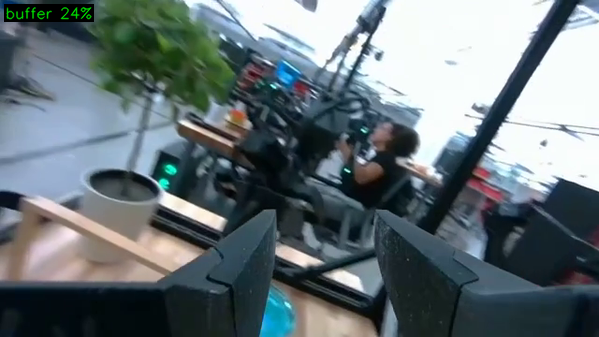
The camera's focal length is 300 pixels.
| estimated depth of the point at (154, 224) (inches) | 27.9 |
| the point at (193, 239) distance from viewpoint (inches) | 28.2 |
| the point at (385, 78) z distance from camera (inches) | 195.0 |
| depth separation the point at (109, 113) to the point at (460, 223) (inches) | 56.9 |
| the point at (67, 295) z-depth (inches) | 1.3 |
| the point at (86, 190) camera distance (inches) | 19.2 |
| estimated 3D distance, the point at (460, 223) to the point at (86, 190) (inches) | 231.9 |
